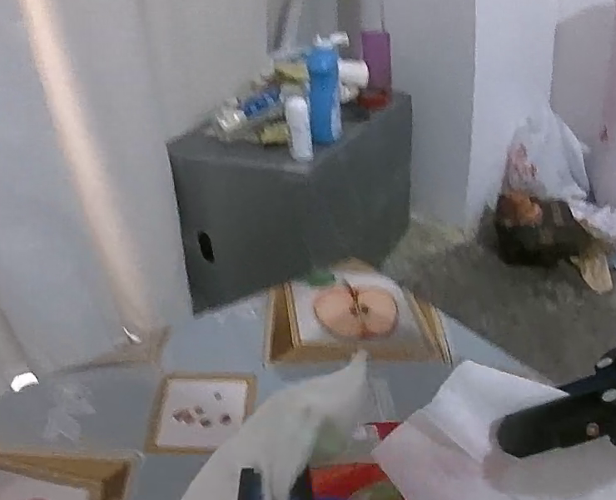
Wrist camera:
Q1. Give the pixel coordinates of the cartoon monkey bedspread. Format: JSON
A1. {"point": null}

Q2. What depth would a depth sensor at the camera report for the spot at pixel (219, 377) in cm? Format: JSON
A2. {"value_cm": 33.0}

